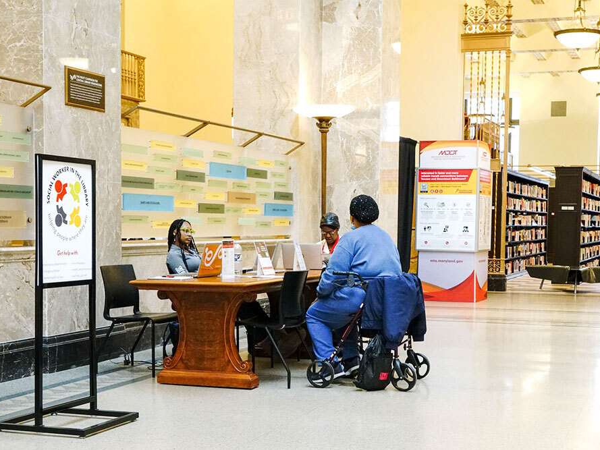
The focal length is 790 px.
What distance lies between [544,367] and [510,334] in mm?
1906

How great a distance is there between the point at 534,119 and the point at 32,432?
25.6 m

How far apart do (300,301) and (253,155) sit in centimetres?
334

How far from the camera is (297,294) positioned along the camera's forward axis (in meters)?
5.64

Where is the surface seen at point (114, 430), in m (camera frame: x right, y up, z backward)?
(-0.97, -1.08, -4.12)

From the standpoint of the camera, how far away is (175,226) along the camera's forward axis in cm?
631

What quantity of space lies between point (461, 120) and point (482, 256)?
2.97m

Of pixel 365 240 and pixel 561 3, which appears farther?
pixel 561 3

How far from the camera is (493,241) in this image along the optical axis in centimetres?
1336

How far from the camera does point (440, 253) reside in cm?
1133

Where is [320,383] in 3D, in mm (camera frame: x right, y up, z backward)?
(143, -1081, -5360)

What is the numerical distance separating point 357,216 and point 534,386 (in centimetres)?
169

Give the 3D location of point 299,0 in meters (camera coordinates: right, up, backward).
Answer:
(-0.01, 2.68, -9.37)

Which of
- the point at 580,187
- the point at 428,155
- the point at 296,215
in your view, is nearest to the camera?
the point at 296,215

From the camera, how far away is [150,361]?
6.23m

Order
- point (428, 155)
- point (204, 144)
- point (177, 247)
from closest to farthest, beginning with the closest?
point (177, 247) < point (204, 144) < point (428, 155)

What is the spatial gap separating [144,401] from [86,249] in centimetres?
110

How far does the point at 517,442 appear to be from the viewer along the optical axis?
397 cm

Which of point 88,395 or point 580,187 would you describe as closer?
point 88,395

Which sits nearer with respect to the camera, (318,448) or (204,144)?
(318,448)

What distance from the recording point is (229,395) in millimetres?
5062

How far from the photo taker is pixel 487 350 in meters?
6.97

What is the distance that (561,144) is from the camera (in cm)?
2707
